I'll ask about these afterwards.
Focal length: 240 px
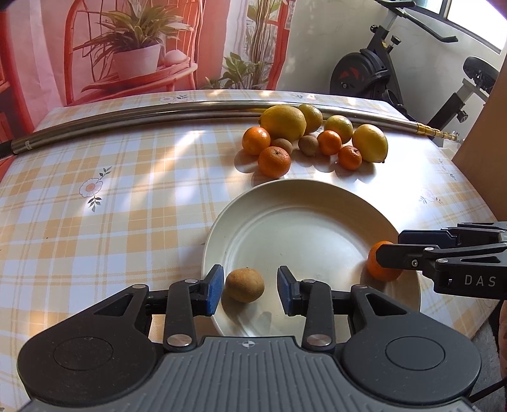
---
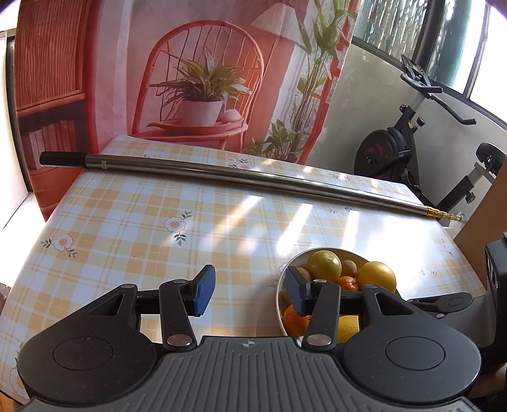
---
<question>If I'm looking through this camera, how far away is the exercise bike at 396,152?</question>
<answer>45.6 inches.</answer>
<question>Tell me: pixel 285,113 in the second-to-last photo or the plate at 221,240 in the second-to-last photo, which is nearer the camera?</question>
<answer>The plate at 221,240 in the second-to-last photo.</answer>
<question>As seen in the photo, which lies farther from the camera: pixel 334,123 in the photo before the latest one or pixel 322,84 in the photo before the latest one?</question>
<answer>Pixel 322,84 in the photo before the latest one.</answer>
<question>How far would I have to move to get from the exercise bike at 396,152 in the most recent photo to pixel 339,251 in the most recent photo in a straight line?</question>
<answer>46.6 inches.</answer>
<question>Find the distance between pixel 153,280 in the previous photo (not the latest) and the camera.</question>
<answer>7.1 inches.</answer>
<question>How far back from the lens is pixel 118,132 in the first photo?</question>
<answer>12.0 inches.</answer>
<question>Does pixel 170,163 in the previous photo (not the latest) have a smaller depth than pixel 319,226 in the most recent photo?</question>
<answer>Yes.</answer>
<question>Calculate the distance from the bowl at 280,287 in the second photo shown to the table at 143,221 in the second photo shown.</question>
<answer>8.2 inches.</answer>
